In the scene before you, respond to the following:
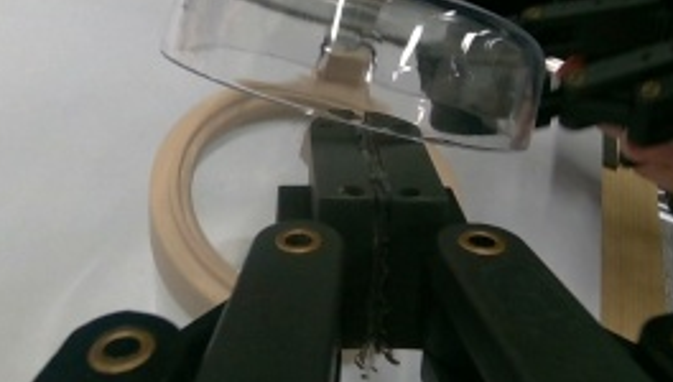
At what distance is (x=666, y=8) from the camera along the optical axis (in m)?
0.202

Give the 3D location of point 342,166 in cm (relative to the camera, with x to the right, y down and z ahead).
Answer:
(0.1, -0.4, 9.8)

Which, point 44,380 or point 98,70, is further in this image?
point 98,70

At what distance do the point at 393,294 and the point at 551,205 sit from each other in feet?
0.746

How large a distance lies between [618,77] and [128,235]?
0.188 m

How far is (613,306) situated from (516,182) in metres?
0.076

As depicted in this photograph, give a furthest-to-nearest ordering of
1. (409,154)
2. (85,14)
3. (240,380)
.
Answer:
1. (85,14)
2. (409,154)
3. (240,380)

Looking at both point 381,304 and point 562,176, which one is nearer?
point 381,304

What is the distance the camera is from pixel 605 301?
276 mm

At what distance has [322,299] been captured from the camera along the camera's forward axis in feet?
0.220

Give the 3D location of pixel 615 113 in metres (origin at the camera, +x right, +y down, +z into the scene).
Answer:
(0.093, -0.026, 0.185)

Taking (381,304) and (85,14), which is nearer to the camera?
(381,304)

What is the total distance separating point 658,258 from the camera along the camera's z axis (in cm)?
30.6

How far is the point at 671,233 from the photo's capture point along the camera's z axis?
1.278 metres

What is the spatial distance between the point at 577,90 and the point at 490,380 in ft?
0.478

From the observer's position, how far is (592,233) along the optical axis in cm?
28.8

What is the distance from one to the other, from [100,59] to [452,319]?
252 millimetres

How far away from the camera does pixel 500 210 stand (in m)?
0.280

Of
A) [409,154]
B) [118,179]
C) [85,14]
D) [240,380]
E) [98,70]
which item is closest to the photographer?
[240,380]

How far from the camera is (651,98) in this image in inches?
6.81

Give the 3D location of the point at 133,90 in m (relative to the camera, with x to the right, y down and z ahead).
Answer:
(-0.100, -0.050, 0.266)

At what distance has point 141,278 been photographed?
0.695 feet
